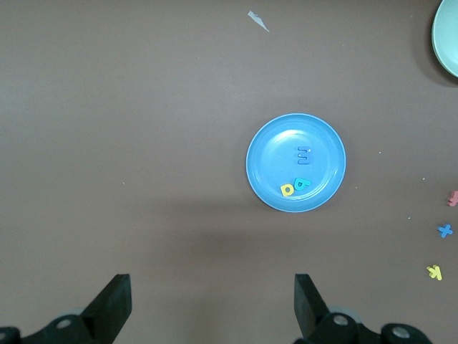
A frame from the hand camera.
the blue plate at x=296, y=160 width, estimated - 195 mm
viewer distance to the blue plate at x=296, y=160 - 566 mm
